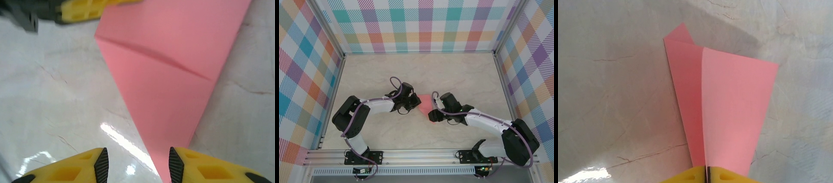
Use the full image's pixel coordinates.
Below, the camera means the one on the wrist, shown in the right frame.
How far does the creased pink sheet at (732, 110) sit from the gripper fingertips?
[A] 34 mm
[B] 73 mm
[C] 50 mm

B

